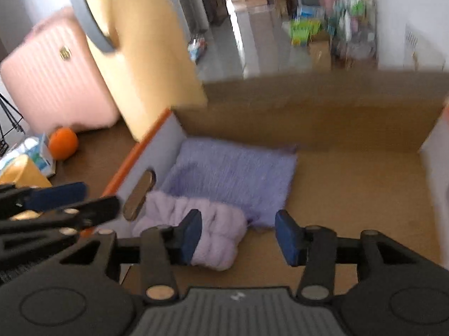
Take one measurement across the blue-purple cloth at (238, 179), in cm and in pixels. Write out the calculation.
True size ~ 12.3 cm
Edges: (176, 160), (287, 194)
Size in the image = sqrt((287 - 176)**2 + (194 - 160)**2) = 116 px
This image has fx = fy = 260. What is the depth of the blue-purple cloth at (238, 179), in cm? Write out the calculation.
Depth = focal length * true size / size in the image = 260 * 12.3 / 116 = 27.6 cm
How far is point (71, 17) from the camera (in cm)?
32.6
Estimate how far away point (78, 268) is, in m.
0.06
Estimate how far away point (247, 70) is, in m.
2.36
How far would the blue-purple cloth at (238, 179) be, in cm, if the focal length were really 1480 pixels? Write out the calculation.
Depth = focal length * true size / size in the image = 1480 * 12.3 / 116 = 156.9 cm
